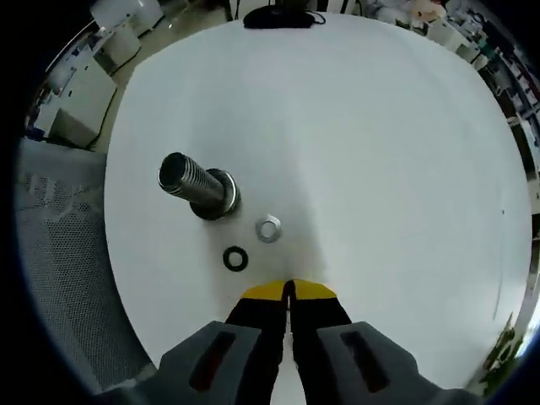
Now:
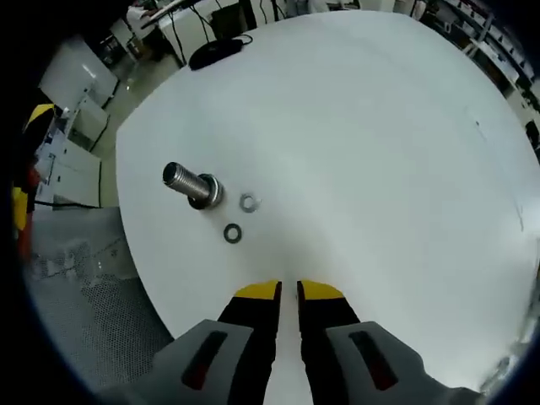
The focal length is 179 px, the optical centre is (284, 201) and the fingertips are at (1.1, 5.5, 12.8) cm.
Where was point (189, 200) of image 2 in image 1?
[191, 205]
